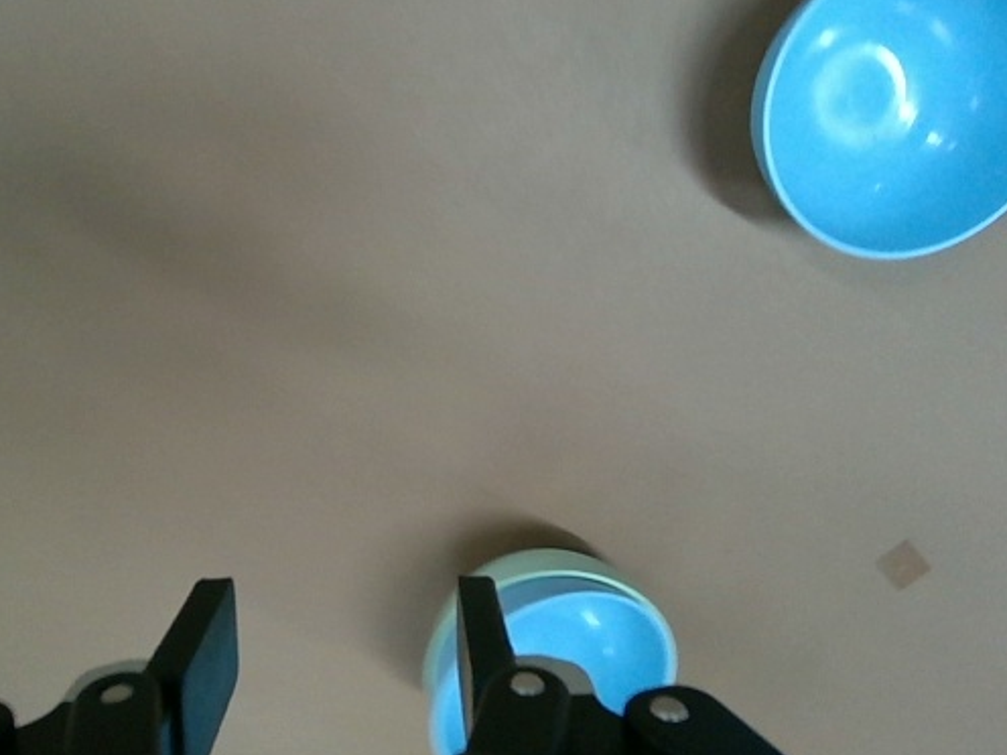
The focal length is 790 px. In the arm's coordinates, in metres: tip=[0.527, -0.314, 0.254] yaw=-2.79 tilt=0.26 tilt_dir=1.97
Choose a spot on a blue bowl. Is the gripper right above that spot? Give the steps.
Blue bowl: pixel (898, 88)
Where the gripper would land: (369, 271)
Offset right in the picture ≈ 0.257 m
Offset up in the picture ≈ 0.089 m
Picture right, in the arm's axes = (cos(yaw), sin(yaw)) = (cos(-2.79), sin(-2.79)) = (-0.939, -0.344)
Picture up, in the arm's axes = (-sin(yaw), cos(yaw)) = (0.344, -0.939)
Move = offset right * picture right + offset up * picture up = 0.257 * (-0.939, -0.344) + 0.089 * (0.344, -0.939) = (-0.211, -0.172) m
Goal = tip + move = (0.527, -0.314) + (-0.211, -0.172) = (0.316, -0.486) m
Length of the move = sqrt((-0.211)^2 + (-0.172)^2) = 0.272 m
Lined up (within 0.02 m)? 0.272 >= 0.02, so no
